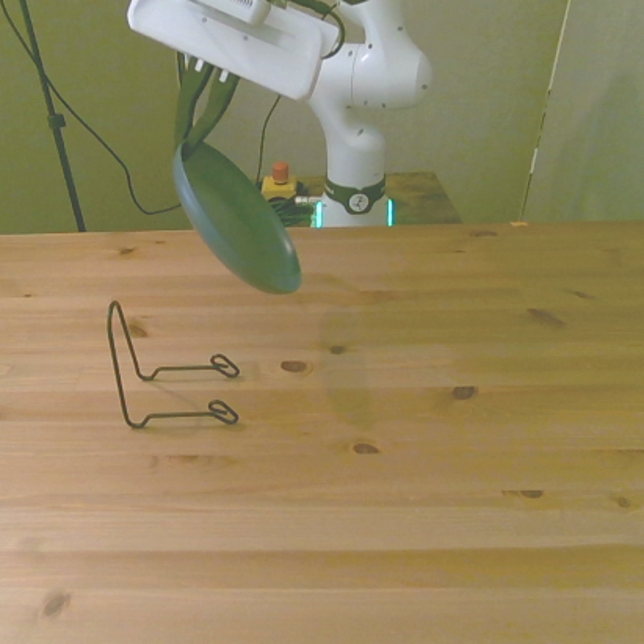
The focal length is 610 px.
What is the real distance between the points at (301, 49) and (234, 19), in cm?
7.4
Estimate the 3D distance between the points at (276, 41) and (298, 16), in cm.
3.1
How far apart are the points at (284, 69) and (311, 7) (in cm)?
6.6
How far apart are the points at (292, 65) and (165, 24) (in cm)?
13.4
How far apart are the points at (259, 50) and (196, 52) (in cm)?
6.4
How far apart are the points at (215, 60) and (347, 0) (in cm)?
18.3
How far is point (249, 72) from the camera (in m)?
0.60
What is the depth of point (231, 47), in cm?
60.2
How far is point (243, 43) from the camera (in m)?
0.60
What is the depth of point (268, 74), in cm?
60.1
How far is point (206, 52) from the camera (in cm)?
60.8
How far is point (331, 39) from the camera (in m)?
0.60
